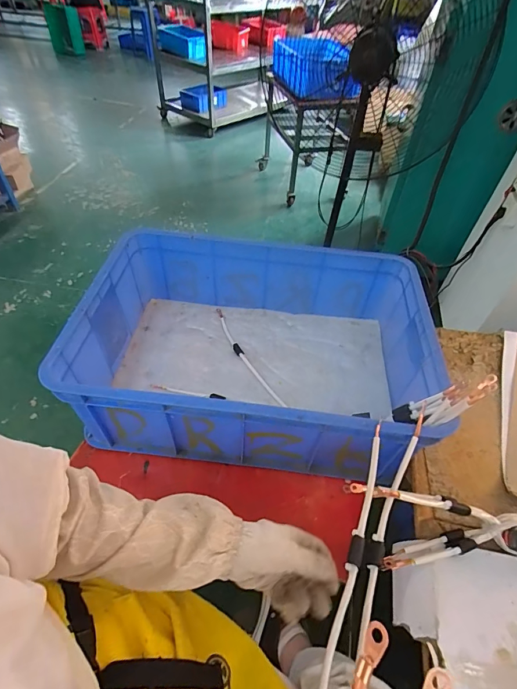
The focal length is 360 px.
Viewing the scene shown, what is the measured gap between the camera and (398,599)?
475 mm

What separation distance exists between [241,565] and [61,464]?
21.5cm

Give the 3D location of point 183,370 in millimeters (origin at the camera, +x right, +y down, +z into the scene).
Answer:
(-159, 55, 751)

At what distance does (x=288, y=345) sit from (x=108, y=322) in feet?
1.262

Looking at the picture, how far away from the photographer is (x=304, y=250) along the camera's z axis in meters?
0.759

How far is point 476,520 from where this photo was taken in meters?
0.537

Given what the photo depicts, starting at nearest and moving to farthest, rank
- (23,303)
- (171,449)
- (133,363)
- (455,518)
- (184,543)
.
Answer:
1. (184,543)
2. (455,518)
3. (171,449)
4. (133,363)
5. (23,303)

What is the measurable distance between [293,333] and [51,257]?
203.4 cm

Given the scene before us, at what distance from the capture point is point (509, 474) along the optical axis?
0.599m

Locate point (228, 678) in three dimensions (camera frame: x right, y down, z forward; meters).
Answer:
(-0.034, 0.375, 0.392)

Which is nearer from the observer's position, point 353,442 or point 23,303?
point 353,442

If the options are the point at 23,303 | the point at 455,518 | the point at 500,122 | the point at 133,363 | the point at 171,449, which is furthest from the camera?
the point at 23,303

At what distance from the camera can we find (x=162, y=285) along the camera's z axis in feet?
2.834

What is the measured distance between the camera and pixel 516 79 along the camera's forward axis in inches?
53.14

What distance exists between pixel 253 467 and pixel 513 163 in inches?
59.62

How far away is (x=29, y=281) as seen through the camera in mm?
2053

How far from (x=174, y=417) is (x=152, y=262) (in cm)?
41.9

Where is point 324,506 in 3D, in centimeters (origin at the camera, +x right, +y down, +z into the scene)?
(11.0, 27.3, 59.8)

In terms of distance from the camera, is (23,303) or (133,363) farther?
(23,303)

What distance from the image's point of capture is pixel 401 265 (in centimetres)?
76.2

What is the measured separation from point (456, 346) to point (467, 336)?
0.136 feet

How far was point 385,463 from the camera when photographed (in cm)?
54.0

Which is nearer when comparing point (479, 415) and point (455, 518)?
point (455, 518)
